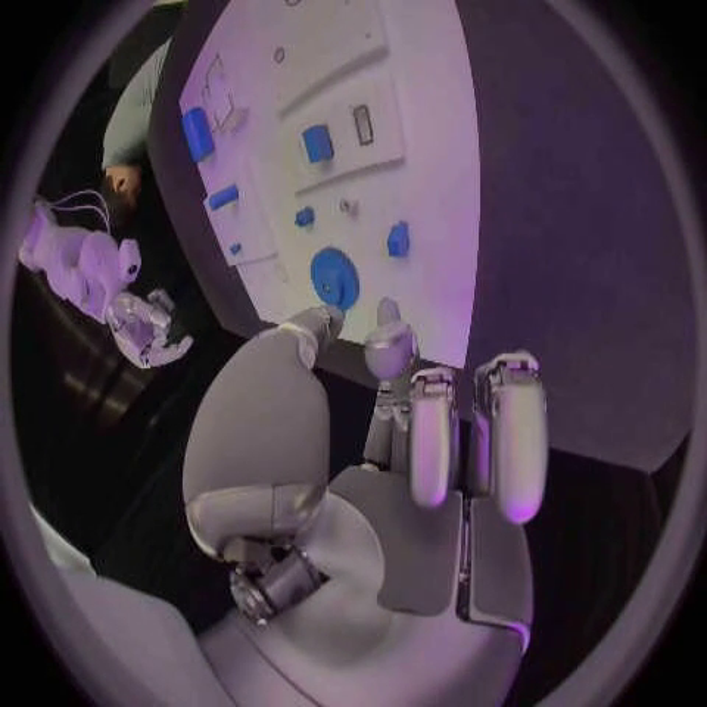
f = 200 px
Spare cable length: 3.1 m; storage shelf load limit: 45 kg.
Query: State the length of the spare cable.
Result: The spare cable is 3.1 m long.
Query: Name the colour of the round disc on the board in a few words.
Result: Bright blue
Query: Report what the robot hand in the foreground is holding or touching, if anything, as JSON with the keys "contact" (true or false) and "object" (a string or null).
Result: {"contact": true, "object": "blue disc"}
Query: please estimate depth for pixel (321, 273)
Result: 20.4 cm
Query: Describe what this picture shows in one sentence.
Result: A robotic hand reaches toward a pale board holding several parts, with another robotic hand and part of a person visible at the left.
